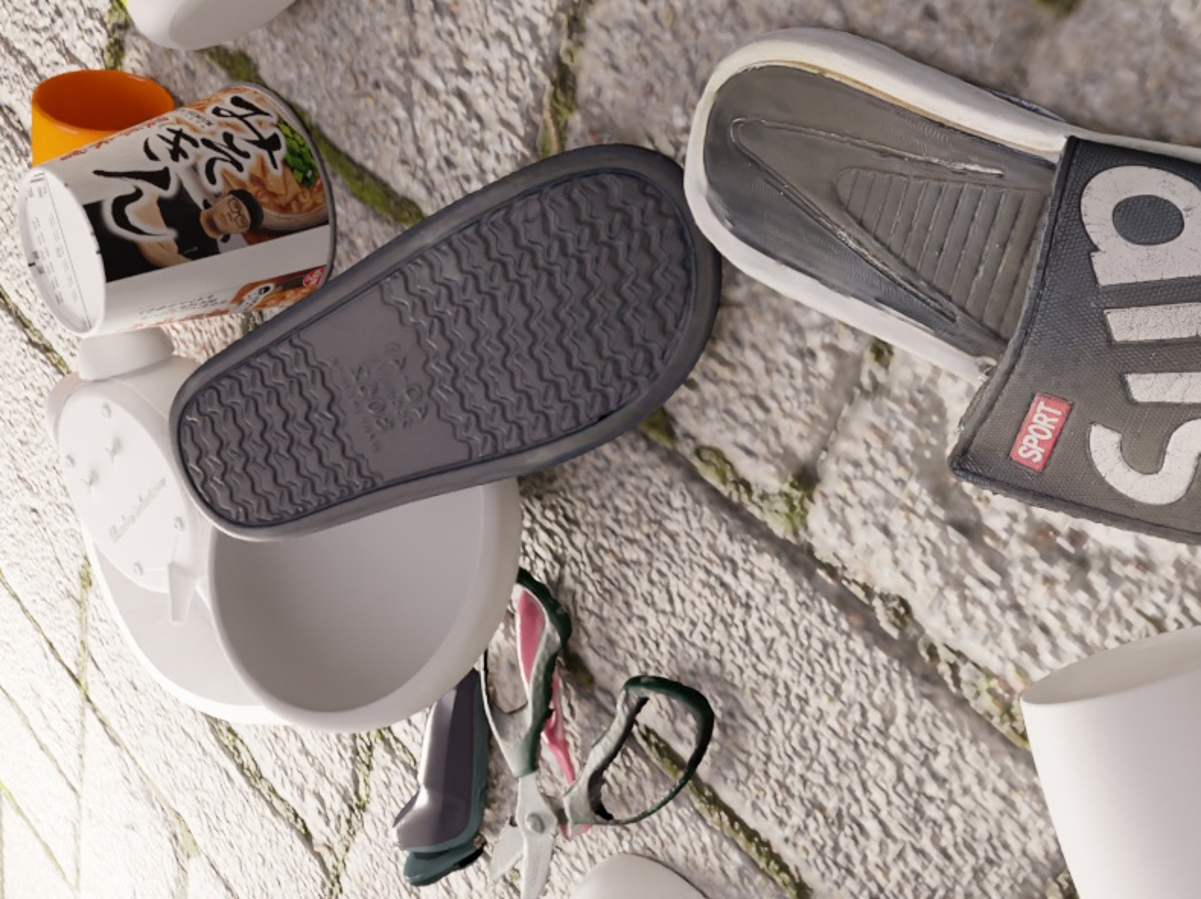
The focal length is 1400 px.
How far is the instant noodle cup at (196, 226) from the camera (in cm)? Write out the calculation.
Opposite edges: (36, 284), (324, 170)
Physical span ≈ 15.8 cm
Span in the image = sqrt((324 - 36)^2 + (284 - 170)^2) = 310 px
Depth = focal length * physical span / span in the image = 1400 * 15.8 / 310 = 71.4 cm
